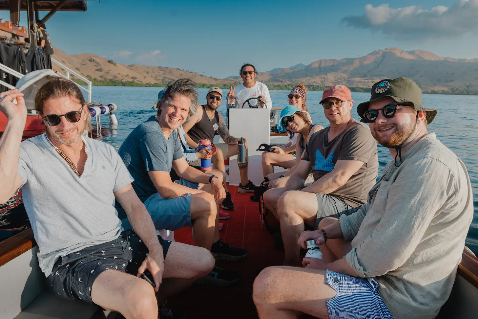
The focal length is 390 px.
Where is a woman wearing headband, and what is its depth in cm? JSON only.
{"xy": [288, 148], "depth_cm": 367.2}
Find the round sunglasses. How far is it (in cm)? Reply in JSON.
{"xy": [385, 111], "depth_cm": 153.6}
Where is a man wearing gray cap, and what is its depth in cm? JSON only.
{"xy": [211, 128], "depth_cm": 390.5}
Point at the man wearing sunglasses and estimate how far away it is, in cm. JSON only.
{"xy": [330, 173], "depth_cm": 214.4}
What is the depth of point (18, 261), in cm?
150.1
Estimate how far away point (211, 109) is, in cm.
391.8
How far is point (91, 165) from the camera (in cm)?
168.4
